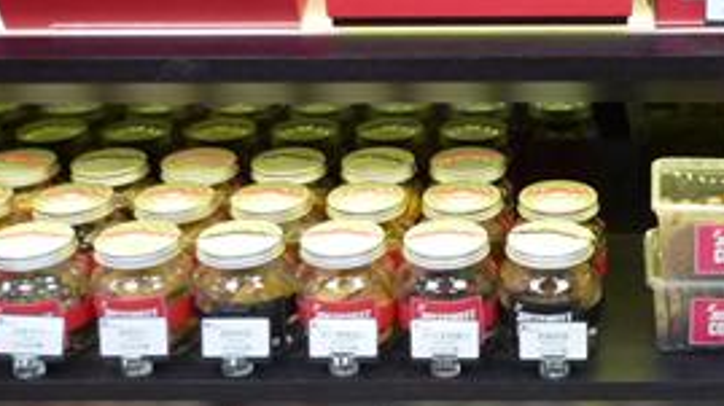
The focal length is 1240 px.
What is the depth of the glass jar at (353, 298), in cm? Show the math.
Endpoints: (347, 220), (346, 375)
Physical size ≈ 15.2 cm
Size in the image = √((347 − 346)² + (375 − 220)²) = 155 px
Depth = focal length × physical size / size in the image = 1240 × 15.2 / 155 = 121.6 cm
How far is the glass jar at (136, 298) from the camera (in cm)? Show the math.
Endpoints: (138, 220), (146, 375)
Physical size ≈ 15.2 cm
Size in the image = √((146 − 138)² + (375 − 220)²) = 155 px
Depth = focal length × physical size / size in the image = 1240 × 15.2 / 155 = 121.6 cm
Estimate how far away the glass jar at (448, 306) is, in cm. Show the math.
Endpoints: (448, 218), (448, 376)
Physical size ≈ 15.5 cm
Size in the image = 376 − 218 = 158 px
Depth = focal length × physical size / size in the image = 1240 × 15.5 / 158 = 121.6 cm
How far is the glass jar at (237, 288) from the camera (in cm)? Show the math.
Endpoints: (239, 219), (248, 374)
Physical size ≈ 15.2 cm
Size in the image = √((248 − 239)² + (374 − 219)²) = 155 px
Depth = focal length × physical size / size in the image = 1240 × 15.2 / 155 = 121.6 cm
